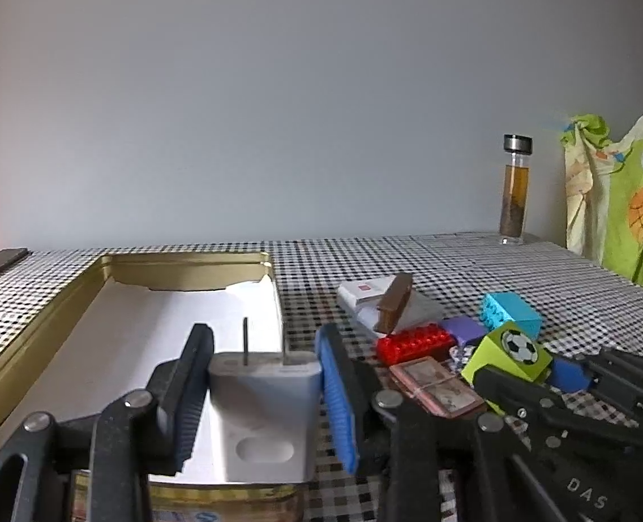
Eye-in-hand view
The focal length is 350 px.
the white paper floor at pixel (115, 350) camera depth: 246 millimeters
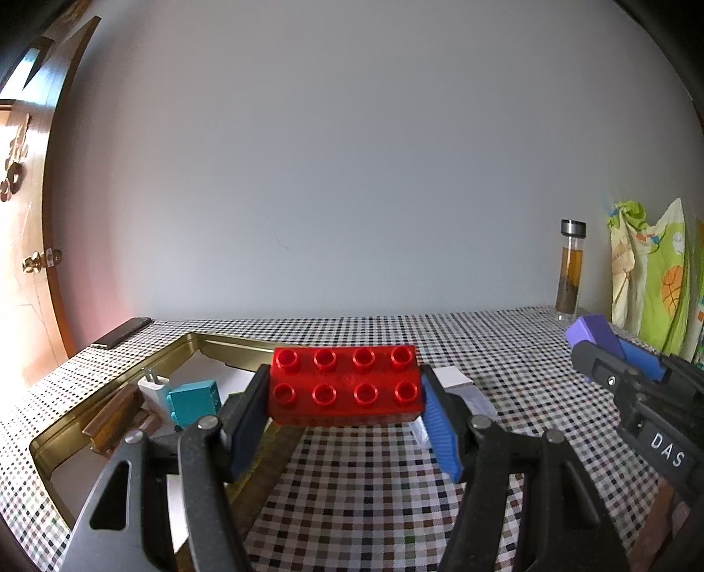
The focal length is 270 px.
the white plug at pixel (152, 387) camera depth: 195 millimeters
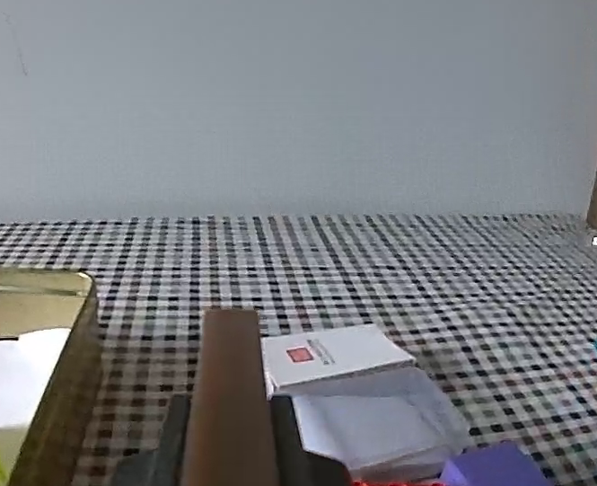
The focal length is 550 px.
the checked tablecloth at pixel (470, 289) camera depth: 406 millimeters
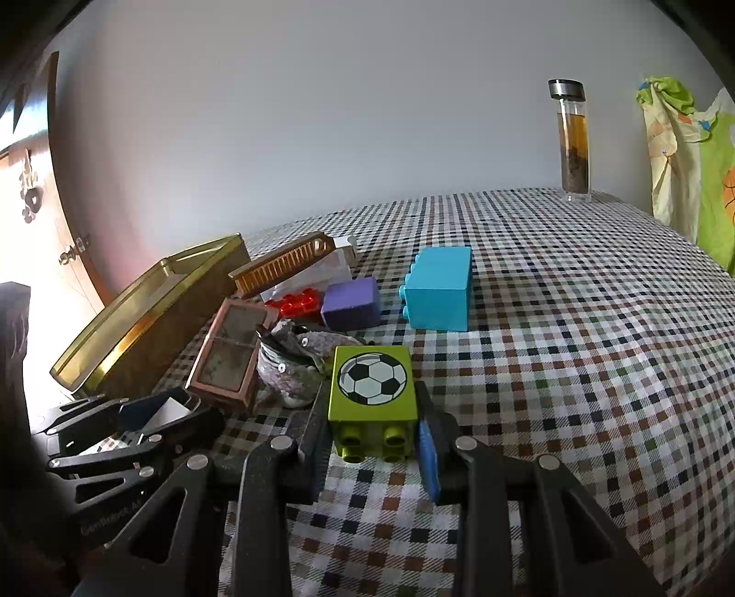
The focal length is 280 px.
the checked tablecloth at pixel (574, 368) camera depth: 122 millimeters
